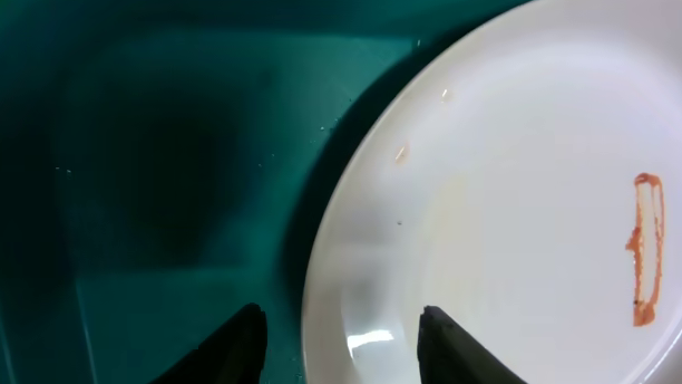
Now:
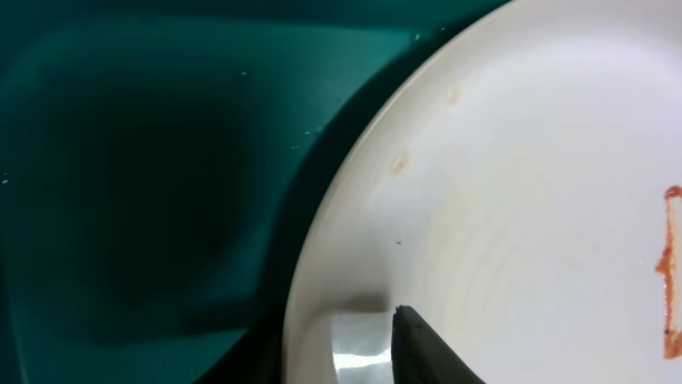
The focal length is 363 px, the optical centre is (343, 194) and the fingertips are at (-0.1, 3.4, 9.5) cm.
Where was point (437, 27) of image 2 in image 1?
[436, 35]
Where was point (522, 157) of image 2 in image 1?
[509, 150]
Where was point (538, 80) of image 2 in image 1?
[523, 83]
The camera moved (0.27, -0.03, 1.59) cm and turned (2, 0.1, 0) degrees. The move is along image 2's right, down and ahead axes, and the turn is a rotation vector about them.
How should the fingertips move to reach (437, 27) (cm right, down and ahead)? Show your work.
Match in image 1: (436, 35)
Lens distortion: small
Corrected for the turn = (436, 35) rotated by (-2, -0.1, 0) degrees = (434, 50)
Shift in y = 50 - 27 = 23 px
Pixels from centre = 50 - 194 = -144 px
Depth = (focal length * move down - pixels from centre * move ahead) / shift = (363 * (-0.03) - (-144) * 1.59) / 23 = (-10.89 - (-228.96)) / 23 = 218.07 / 23 = 9.5 cm
Right of the camera = (x - centre x) * depth / focal length = (437 - 343) * 9.5 / 363 = 2.5 cm
Down from the camera = (y - centre y) * depth / focal length = (27 - 194) * 9.5 / 363 = -4.4 cm
From the fingertips = (right, down, depth) - fingertips = (2.5, -4.4, 9.5) - (-0.1, 3.4, 9.5) = (2.6, -7.8, 0.0) cm
Is that point where the fingertips would close? no
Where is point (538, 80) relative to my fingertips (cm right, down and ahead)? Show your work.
Match in image 1: (523, 83)
Lens distortion: small
Corrected for the turn = (523, 83) rotated by (-2, -0.1, 0) degrees = (520, 97)
Shift in x = 520 - 538 = -18 px
Pixels from centre = 520 - 343 = 177 px
Depth = (focal length * move right - pixels from centre * move ahead) / shift = (363 * 0.27 - 177 * 1.59) / (-18) = (98.01 - 281.43) / (-18) = -183.42 / (-18) = 10.2 cm
Right of the camera = (x - centre x) * depth / focal length = (538 - 343) * 10.2 / 363 = 5.5 cm
Down from the camera = (y - centre y) * depth / focal length = (80 - 194) * 10.2 / 363 = -3.2 cm
From the fingertips = (right, down, depth) - fingertips = (5.5, -3.2, 10.2) - (-0.1, 3.4, 9.5) = (5.6, -6.6, 0.7) cm
Is that point where the fingertips would close? no
